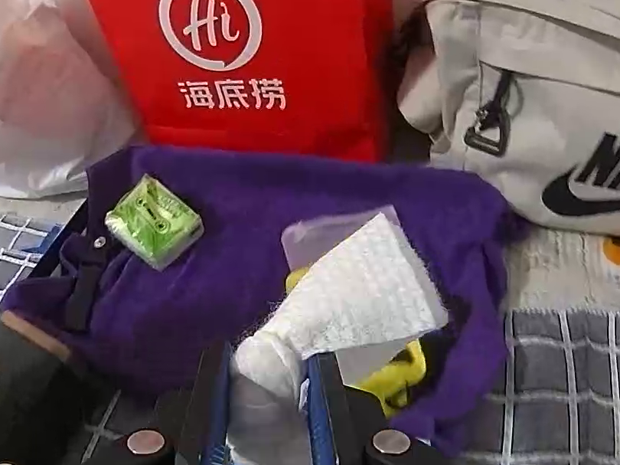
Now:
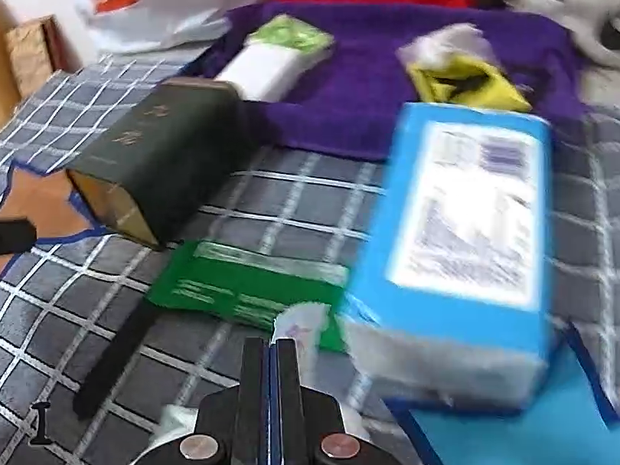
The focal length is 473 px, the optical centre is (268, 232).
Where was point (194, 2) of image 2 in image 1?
[55, 152]
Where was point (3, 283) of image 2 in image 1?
out of view
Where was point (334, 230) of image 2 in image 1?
out of view
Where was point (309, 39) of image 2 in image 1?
[173, 221]
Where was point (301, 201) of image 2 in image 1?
out of view
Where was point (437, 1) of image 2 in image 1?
[335, 152]
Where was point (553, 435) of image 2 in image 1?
out of view
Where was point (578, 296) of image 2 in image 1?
out of view
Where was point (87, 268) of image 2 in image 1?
out of view
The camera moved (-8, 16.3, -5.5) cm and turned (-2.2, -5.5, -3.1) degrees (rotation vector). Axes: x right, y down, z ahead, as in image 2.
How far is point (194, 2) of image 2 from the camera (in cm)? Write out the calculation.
Same point in image 1: (55, 152)
Lens distortion: too large to triangulate
Estimated depth ≈ 49.5 cm
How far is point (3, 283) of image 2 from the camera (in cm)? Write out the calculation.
Same point in image 1: out of view, so can't triangulate
Estimated depth ≈ 33.1 cm
